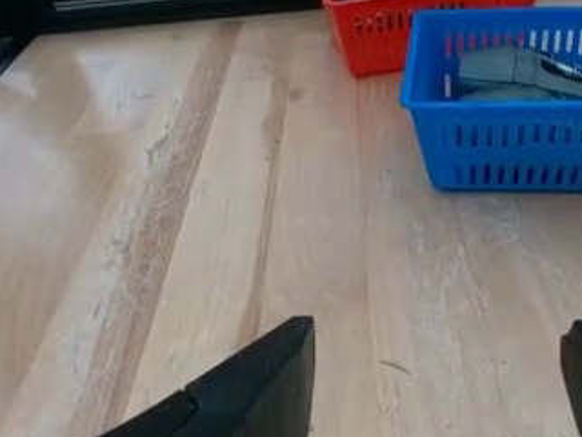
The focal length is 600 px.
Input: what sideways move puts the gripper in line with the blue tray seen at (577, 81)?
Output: 9.4 centimeters to the right
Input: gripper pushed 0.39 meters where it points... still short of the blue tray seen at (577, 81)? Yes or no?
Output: no
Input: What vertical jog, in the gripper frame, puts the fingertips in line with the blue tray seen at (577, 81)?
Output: 2.4 centimeters up
